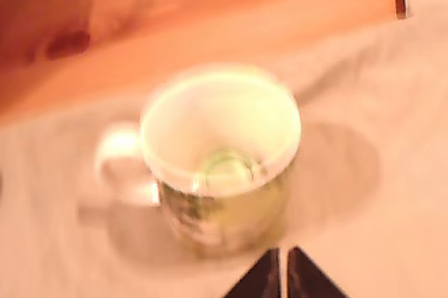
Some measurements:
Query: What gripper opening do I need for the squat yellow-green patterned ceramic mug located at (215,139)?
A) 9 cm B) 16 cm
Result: A
